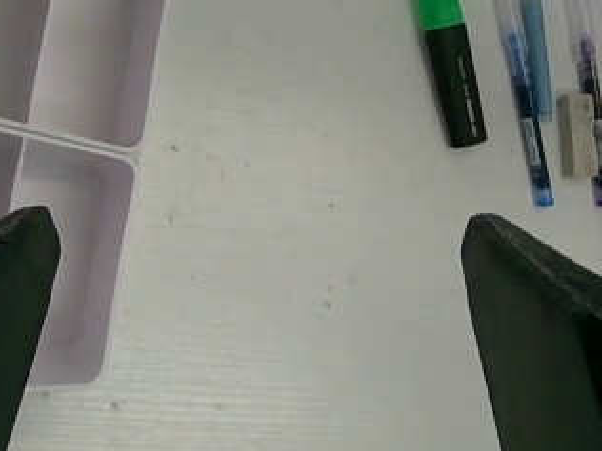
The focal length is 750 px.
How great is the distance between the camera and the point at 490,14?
0.467m

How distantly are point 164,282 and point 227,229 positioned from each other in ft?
0.142

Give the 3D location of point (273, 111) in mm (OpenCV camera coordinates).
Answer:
(-15, -63, 410)

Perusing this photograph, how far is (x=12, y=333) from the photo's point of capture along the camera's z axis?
13.1 centimetres

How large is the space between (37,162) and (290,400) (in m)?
0.185

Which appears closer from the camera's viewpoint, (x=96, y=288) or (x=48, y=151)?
(x=48, y=151)

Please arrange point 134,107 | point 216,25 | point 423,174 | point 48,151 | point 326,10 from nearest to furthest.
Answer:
point 48,151 < point 134,107 < point 216,25 < point 326,10 < point 423,174

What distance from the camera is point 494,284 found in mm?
131

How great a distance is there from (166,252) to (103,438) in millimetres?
96

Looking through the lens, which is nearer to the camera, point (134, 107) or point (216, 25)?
point (134, 107)

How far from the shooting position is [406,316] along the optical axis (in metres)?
0.447

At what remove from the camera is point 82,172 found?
36.4cm

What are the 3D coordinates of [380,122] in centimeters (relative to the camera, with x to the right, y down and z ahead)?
(4.6, -6.1, 43.7)

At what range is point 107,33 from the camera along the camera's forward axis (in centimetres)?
37.0

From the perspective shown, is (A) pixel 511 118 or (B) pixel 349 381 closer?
(B) pixel 349 381

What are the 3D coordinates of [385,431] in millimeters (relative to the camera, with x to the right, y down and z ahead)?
(48, 116, 443)

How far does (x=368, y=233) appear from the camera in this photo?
0.436m

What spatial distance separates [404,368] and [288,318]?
0.080m

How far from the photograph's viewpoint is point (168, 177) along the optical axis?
0.388 m

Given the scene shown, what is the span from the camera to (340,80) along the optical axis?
1.398ft

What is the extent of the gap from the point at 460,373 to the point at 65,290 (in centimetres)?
23.8

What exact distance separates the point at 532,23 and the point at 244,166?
0.216 metres

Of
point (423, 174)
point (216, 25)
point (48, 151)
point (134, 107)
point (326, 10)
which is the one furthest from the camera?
point (423, 174)
